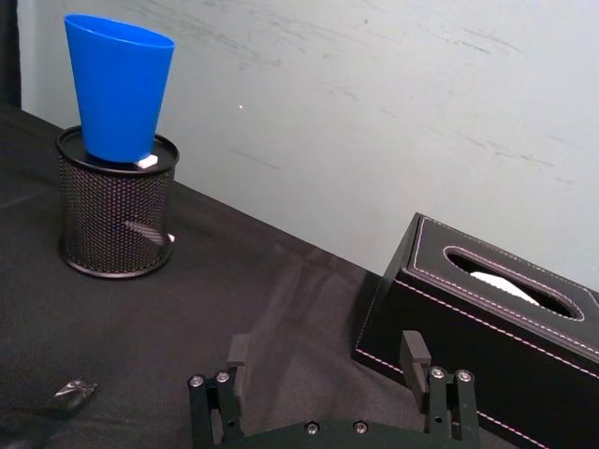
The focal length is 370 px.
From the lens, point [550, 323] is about 10 inches away.
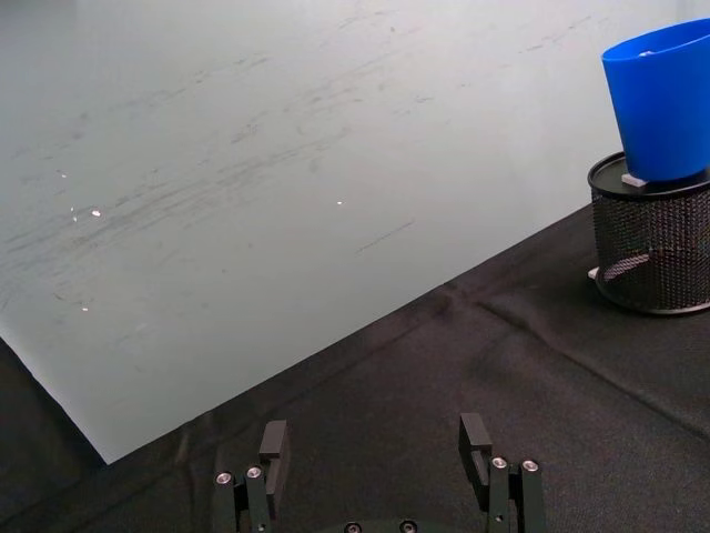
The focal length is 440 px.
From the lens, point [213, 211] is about 25 inches away.
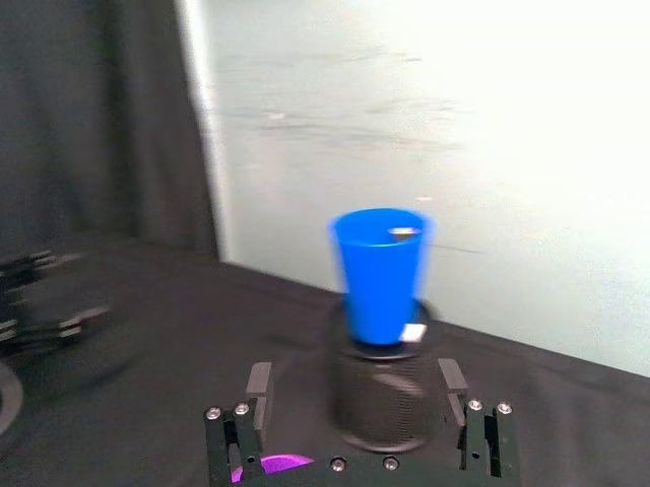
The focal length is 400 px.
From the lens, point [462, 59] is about 24 inches away.
